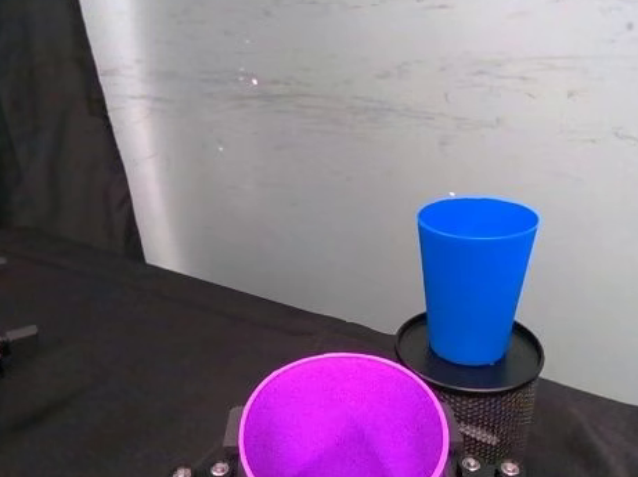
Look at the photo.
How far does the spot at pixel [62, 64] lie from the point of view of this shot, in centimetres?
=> Around 84.5 centimetres.
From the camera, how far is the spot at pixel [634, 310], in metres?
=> About 0.669 metres.
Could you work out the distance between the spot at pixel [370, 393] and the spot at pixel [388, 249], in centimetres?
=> I'd say 66.5 centimetres.
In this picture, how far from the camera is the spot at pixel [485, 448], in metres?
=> Close to 0.301 metres.
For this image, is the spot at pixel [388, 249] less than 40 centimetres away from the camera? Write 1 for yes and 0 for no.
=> 0
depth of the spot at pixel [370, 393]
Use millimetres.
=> Around 161 millimetres.
